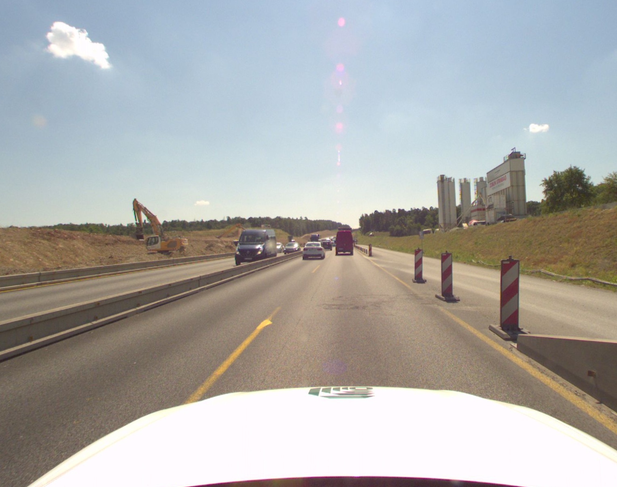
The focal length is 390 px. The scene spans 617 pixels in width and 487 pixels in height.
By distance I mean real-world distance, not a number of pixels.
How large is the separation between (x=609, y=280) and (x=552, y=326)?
425 inches

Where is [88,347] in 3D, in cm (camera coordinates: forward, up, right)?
(607, -152, -323)

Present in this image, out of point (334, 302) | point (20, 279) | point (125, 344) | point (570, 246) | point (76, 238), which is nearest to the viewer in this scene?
point (125, 344)

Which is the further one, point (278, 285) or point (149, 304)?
point (278, 285)

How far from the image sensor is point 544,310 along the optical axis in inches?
320

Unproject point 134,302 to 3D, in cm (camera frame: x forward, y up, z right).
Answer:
(889, -127, -377)

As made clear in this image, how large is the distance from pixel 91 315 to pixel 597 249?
21.6m

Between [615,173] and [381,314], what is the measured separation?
264 ft

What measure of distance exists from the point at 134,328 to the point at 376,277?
10.8 meters

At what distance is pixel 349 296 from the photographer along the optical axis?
1081 centimetres

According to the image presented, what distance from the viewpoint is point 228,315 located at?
8467 millimetres

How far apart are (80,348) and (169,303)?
13.9 feet

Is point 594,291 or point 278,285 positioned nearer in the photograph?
point 594,291

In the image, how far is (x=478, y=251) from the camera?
33.6 m

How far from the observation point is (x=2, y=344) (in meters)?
5.65

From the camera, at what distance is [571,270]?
18.0 m

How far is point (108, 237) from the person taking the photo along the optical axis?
7143 cm

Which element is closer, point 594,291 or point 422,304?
point 422,304

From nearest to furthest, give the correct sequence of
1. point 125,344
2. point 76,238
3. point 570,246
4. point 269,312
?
point 125,344
point 269,312
point 570,246
point 76,238

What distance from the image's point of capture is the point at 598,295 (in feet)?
33.2

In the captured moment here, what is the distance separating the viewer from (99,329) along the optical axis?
7471 mm

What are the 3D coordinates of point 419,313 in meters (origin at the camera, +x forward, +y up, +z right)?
(8.10, -1.44, 2.33)

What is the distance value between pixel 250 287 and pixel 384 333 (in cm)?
767
